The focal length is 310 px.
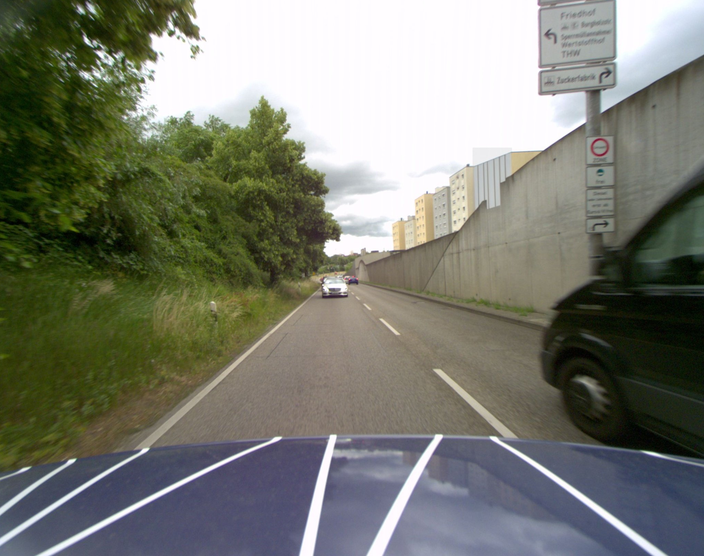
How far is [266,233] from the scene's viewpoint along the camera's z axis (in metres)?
18.7

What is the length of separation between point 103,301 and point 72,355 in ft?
5.63

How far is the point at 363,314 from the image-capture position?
1299cm

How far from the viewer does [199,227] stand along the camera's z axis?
45.7 feet

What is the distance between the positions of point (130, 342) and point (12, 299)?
61.2 inches

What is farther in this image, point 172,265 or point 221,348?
point 172,265

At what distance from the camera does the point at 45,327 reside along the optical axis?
4.11m

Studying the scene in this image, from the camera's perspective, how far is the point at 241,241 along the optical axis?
52.9 feet

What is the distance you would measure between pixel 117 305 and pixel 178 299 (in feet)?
7.76

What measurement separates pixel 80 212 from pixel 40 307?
1.69 meters

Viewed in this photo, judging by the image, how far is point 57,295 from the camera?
5.12 metres

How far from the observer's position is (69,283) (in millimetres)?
5780

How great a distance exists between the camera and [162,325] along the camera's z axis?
5450 mm

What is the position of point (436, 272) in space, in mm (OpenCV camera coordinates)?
(5006, -340, 19004)

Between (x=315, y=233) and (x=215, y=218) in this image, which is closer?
(x=215, y=218)

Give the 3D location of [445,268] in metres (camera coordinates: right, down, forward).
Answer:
(5.09, -0.54, 17.37)

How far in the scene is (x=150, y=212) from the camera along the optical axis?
355 inches

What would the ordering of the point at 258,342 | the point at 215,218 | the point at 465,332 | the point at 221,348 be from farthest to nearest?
the point at 215,218 > the point at 465,332 > the point at 258,342 > the point at 221,348

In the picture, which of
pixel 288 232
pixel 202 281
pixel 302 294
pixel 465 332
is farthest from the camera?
pixel 302 294

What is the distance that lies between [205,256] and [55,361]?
970cm

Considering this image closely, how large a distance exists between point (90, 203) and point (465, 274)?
13738mm

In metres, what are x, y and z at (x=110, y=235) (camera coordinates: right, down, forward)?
(-5.44, -0.95, 6.73)

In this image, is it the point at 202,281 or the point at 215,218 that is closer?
the point at 202,281
